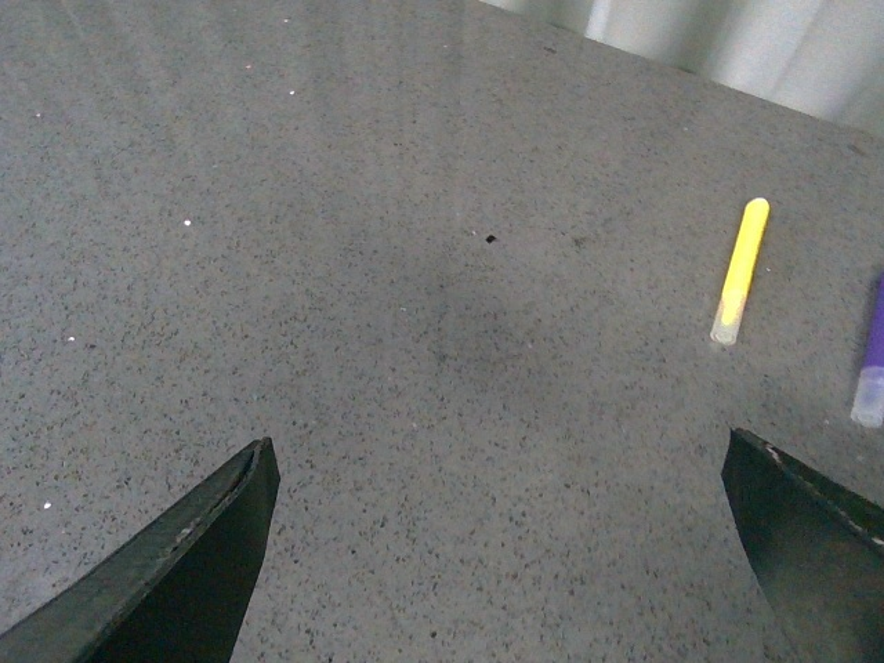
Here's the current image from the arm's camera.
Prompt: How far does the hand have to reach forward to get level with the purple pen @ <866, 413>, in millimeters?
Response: 180 millimeters

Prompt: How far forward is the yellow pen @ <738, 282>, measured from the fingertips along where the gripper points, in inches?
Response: 10.3 inches

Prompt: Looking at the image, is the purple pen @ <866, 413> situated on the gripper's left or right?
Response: right

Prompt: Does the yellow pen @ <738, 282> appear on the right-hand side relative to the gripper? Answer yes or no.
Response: yes

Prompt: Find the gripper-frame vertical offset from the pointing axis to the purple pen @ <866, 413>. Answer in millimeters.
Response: down: 130 millimeters

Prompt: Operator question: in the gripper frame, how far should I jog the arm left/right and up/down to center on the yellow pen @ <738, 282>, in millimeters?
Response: right: 192 millimeters, down: 82 millimeters

